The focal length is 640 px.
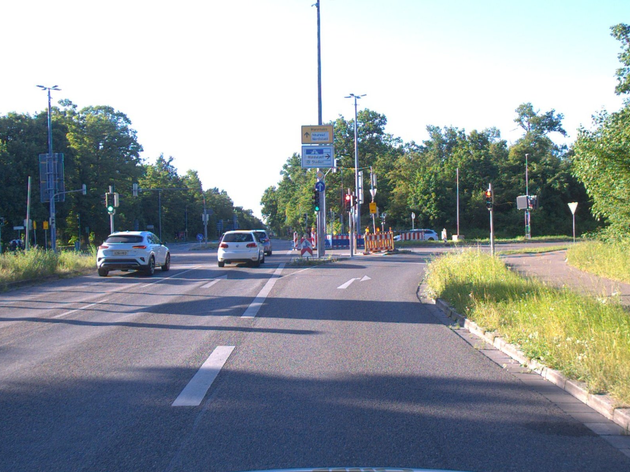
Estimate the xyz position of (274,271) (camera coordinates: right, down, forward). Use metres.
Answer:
(-1.52, 1.25, 23.90)

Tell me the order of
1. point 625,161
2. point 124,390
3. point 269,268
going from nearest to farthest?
point 124,390, point 625,161, point 269,268

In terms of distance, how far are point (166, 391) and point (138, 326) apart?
4.70m

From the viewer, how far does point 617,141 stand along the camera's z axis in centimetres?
2253

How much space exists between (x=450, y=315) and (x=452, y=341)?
303 centimetres

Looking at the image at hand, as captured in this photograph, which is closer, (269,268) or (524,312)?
(524,312)

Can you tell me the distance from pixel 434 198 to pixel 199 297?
6613cm

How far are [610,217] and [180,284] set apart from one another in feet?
46.6

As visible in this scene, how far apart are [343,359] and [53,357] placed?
12.0 feet

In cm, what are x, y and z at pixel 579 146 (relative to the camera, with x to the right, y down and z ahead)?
(1125, -363, 2675)

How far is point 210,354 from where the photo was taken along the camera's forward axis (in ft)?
26.3

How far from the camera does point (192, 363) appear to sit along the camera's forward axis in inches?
297

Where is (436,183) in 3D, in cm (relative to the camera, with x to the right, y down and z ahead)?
(1522, -632, 7946)

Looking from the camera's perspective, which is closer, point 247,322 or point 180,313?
point 247,322

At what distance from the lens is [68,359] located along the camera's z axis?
25.9ft

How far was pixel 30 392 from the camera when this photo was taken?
624cm

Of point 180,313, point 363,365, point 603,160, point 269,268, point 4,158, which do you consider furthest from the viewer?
point 4,158

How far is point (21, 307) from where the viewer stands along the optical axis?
13544 millimetres

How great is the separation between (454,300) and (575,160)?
669 inches

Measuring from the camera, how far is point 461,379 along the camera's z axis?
6.58 m

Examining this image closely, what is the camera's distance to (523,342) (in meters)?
8.04

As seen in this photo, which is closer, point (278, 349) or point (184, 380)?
point (184, 380)

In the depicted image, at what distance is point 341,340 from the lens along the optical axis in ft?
29.6
